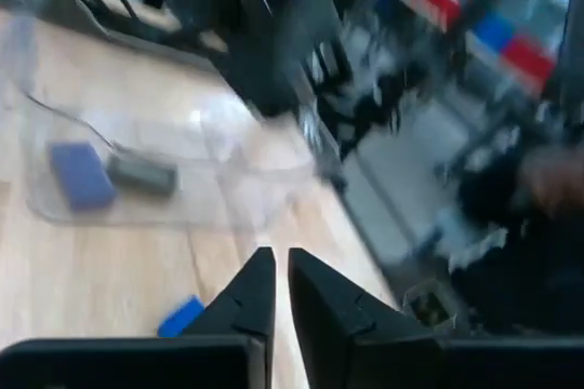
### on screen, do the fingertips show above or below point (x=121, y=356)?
The fingertips appear above point (x=121, y=356) in the shot.

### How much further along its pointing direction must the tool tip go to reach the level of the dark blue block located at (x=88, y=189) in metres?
0.177 meters forward.

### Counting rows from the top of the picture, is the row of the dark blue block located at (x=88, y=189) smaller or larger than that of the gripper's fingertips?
The row number is smaller for the dark blue block located at (x=88, y=189).

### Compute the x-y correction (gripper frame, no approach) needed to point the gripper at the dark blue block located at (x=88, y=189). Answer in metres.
Go 0.142 meters left and 0.037 meters down.

